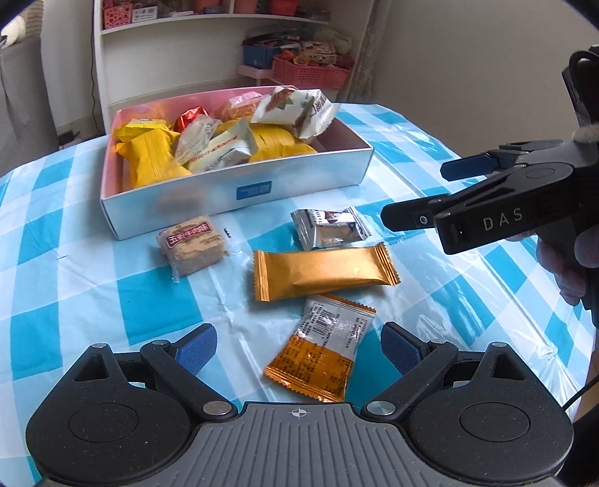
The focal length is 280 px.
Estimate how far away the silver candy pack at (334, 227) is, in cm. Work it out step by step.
Physical span ≈ 5.9 cm
Opposite edges: (295, 230), (366, 225)
Span in pixels = √((366 - 295)² + (230 - 225)²) = 71 px
Distance from the camera = focal length · physical span / span in pixels = 280 · 5.9 / 71 = 23.3 cm
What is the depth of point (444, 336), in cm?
19.0
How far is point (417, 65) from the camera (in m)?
0.811
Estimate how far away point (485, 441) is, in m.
0.041
